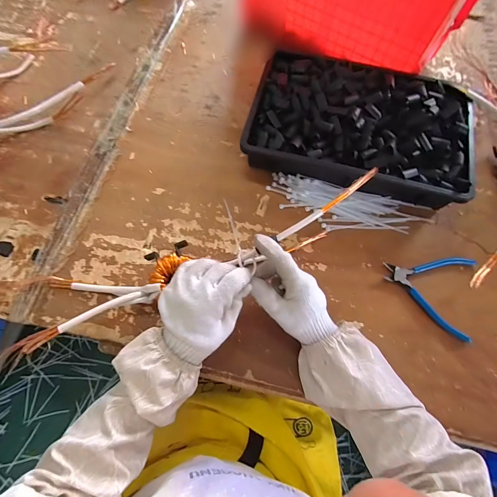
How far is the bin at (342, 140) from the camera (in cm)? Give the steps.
Edge pixels: (250, 107), (474, 159)
Real span ≈ 40.2 cm
Apparent span = sqrt((474 - 250)^2 + (159 - 107)^2) = 230 px
Focal length ≈ 280 px
Depth = focal length * real span / apparent span = 280 * 40.2 / 230 = 48.9 cm
